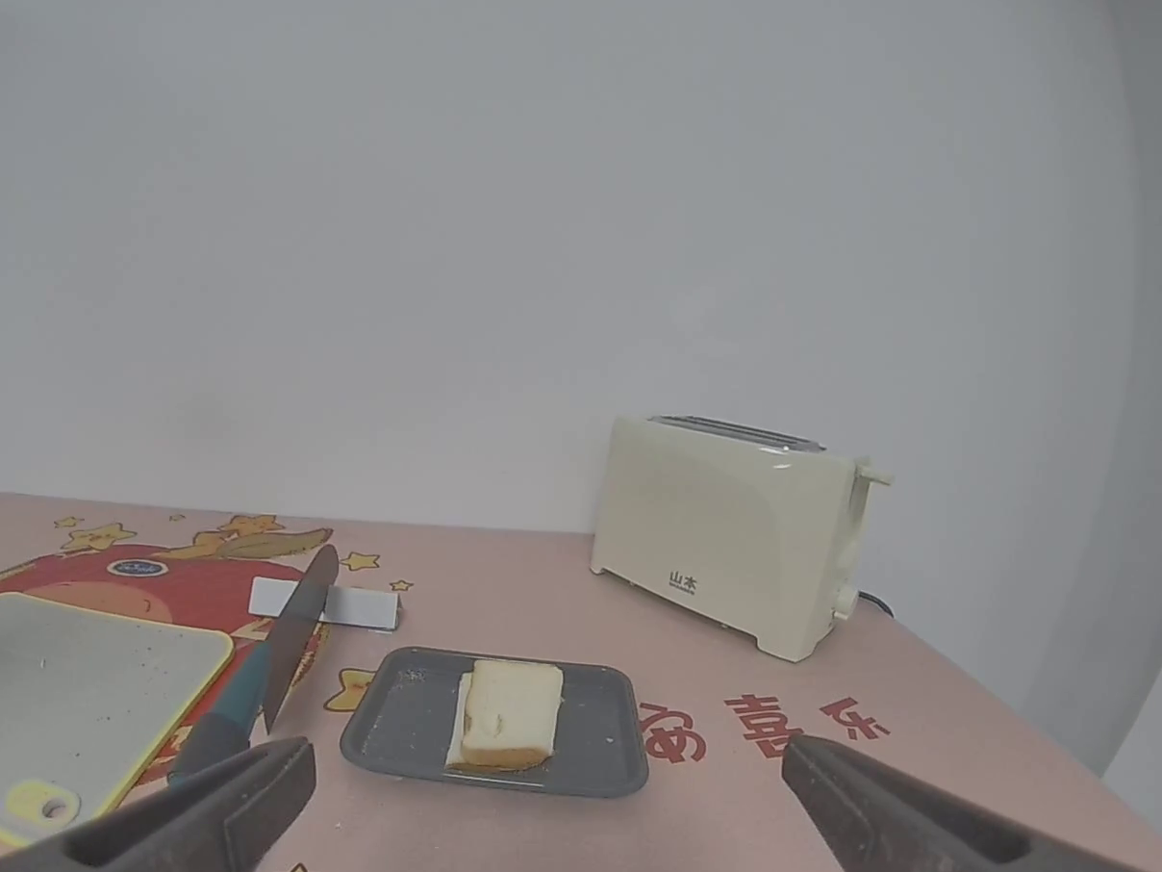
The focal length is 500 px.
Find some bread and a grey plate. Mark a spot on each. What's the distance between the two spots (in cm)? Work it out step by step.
Bread: pixel (506, 698), depth ≈ 26.9 cm
Grey plate: pixel (396, 733), depth ≈ 25.6 cm
Difference in the image plane ≈ 6.4 cm
Depth difference = 26.9 − 25.6 = 1.3 cm
Distance = √(difference in the image plane² + depth difference²) = √(6.4² + 1.3²) = 6.5 cm
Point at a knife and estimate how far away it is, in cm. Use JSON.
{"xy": [262, 682], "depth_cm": 20.4}
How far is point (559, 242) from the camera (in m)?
0.531
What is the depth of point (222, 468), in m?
0.546
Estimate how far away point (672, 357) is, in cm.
57.8
